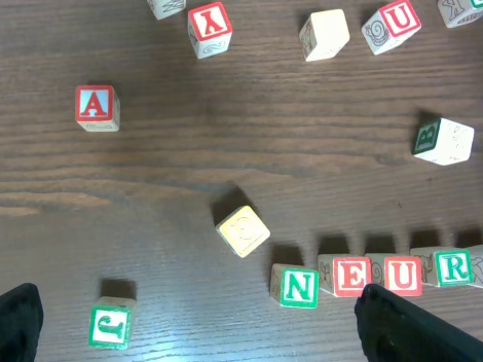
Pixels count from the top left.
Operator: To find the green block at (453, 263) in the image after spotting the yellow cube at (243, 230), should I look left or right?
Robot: right
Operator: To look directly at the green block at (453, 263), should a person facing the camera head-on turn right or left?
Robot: left
